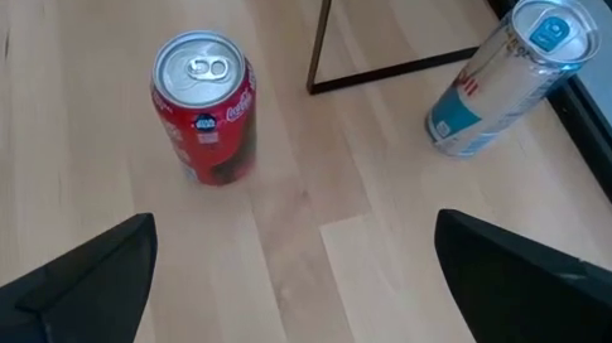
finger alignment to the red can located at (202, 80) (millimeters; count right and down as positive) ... (-43, -21)
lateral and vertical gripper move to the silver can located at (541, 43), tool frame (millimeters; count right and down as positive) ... (152, -41)
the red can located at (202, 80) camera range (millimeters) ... 234
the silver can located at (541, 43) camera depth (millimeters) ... 234
